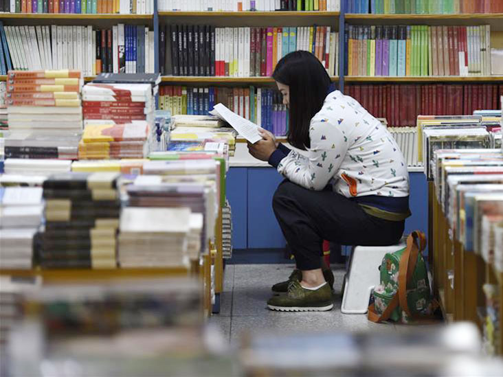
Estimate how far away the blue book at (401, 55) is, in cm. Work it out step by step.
Endpoints: (401, 28), (400, 76)
Actual span: about 27.5 cm
Span in the image = sqrt((401 - 400)^2 + (76 - 28)^2) = 48 px
Focal length: about 1900 px
Distance from the camera = focal length * actual span / span in the image = 1900 * 27.5 / 48 = 1088.5 cm
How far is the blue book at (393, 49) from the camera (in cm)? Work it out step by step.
Endpoints: (393, 29), (392, 75)
Actual span: about 26.4 cm
Span in the image = sqrt((393 - 392)^2 + (75 - 29)^2) = 46 px
Distance from the camera = focal length * actual span / span in the image = 1900 * 26.4 / 46 = 1090.4 cm
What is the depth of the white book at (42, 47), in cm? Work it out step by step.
Endpoints: (41, 25), (46, 69)
Actual span: about 25.1 cm
Span in the image = sqrt((46 - 41)^2 + (69 - 25)^2) = 44 px
Distance from the camera = focal length * actual span / span in the image = 1900 * 25.1 / 44 = 1083.9 cm
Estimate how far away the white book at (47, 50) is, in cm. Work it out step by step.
Endpoints: (46, 25), (48, 69)
Actual span: about 25.1 cm
Span in the image = sqrt((48 - 46)^2 + (69 - 25)^2) = 44 px
Distance from the camera = focal length * actual span / span in the image = 1900 * 25.1 / 44 = 1083.9 cm
